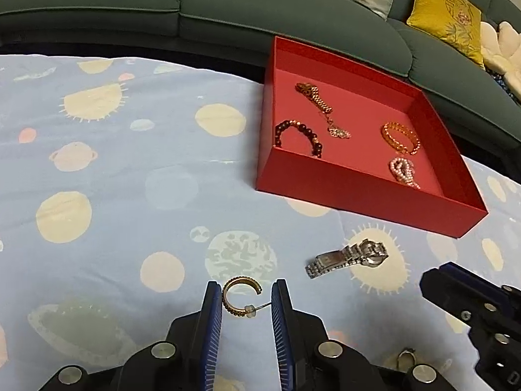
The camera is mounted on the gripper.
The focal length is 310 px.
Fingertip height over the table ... 65mm.
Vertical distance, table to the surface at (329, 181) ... 31mm.
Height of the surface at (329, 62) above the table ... 33mm.
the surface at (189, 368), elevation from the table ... 102mm.
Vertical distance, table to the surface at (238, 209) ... 0mm.
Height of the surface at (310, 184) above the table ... 23mm.
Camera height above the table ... 189mm.
